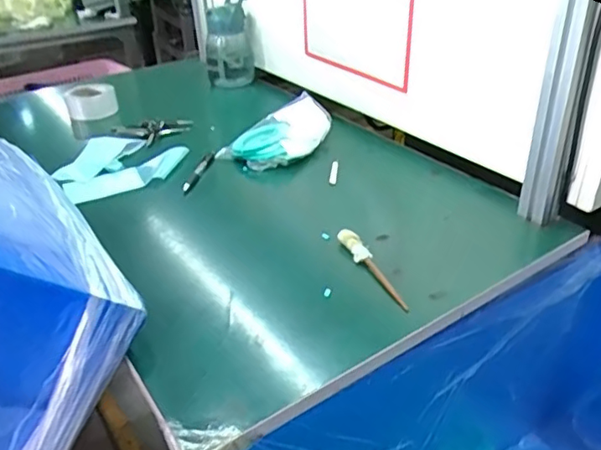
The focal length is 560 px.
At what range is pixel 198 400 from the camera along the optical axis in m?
0.578

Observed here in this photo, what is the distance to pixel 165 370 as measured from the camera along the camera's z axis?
60.6 centimetres

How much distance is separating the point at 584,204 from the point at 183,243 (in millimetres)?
564

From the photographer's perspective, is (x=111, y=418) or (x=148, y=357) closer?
(x=148, y=357)

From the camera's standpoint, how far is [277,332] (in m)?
0.645

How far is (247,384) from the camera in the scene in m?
0.573

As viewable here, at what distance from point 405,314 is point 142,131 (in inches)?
28.83

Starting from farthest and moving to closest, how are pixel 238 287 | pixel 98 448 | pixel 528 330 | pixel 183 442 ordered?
pixel 98 448
pixel 528 330
pixel 238 287
pixel 183 442

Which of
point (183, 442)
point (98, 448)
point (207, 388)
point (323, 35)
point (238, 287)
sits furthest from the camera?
point (98, 448)

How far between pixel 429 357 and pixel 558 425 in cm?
45.4

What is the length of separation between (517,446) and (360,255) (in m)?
0.535

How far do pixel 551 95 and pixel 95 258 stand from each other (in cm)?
58.4

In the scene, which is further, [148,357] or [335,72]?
[335,72]

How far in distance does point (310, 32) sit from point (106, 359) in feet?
2.756

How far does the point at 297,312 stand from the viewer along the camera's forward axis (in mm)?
675

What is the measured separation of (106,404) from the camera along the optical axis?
137.2cm

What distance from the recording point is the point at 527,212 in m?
0.795

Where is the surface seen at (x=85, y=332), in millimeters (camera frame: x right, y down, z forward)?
(-215, 107, 565)

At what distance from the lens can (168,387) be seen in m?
0.597

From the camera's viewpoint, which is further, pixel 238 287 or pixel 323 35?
pixel 323 35

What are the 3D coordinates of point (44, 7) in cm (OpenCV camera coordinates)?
(-108.9, -92.2, 240.3)

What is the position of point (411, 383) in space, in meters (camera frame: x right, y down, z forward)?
(0.140, 0.200, 0.706)

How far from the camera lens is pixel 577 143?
74.4 centimetres
